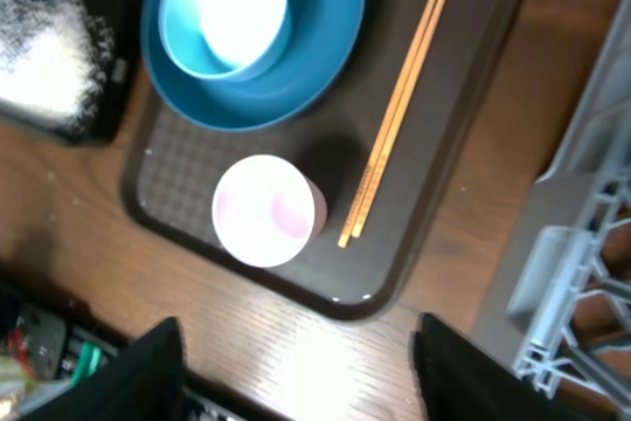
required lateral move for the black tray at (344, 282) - right
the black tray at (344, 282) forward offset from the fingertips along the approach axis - 0.202 meters
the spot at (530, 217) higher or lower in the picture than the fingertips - higher
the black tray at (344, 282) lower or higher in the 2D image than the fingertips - higher
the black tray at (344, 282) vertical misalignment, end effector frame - 0.124 meters down
